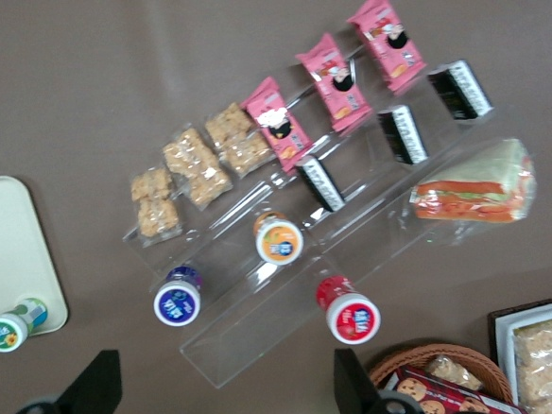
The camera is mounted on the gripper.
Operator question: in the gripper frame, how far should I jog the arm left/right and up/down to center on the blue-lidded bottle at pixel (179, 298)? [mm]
83 millimeters left, then 70 millimeters down
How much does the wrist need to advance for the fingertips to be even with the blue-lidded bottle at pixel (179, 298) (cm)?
approximately 28.2 centimeters
